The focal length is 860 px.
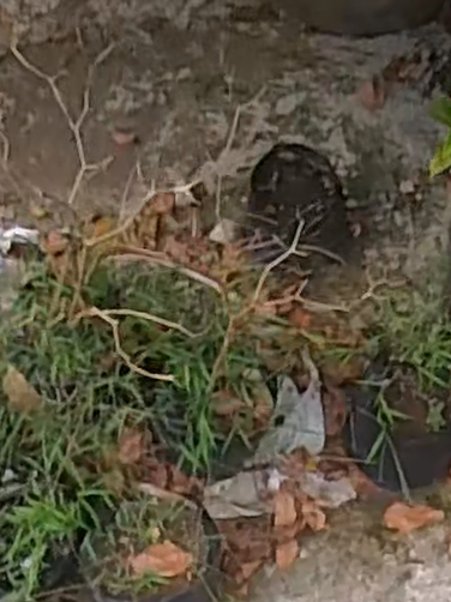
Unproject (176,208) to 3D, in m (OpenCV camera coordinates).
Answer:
(-0.104, -0.201, 1.907)

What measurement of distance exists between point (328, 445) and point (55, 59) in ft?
4.288

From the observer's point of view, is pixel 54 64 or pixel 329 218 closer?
pixel 329 218

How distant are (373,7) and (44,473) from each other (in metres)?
1.498

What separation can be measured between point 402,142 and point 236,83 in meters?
0.448

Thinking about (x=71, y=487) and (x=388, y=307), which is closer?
(x=71, y=487)

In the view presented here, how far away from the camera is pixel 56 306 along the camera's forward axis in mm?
1276

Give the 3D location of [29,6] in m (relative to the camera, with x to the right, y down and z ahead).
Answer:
(-0.523, -0.788, 2.424)

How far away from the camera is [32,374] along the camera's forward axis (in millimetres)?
1306

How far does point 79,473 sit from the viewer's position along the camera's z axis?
1.277 metres

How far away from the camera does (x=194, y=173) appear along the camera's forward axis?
1.950 m

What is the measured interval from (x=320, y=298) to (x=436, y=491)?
0.452 m

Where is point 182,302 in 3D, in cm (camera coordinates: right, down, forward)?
(-7.8, 0.4, 161.5)

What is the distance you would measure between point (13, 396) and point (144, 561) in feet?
1.020

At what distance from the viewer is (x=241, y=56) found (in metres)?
2.209

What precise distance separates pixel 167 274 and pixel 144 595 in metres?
0.638

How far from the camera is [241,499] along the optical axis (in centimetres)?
142.4

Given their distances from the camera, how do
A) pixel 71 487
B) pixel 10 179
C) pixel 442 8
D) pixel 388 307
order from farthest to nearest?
pixel 442 8, pixel 10 179, pixel 388 307, pixel 71 487

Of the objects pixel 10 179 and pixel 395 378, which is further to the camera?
pixel 10 179

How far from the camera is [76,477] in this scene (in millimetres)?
1273

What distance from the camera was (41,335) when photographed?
1.299 meters

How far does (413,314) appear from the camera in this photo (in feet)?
5.261

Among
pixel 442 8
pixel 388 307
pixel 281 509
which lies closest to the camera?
pixel 281 509
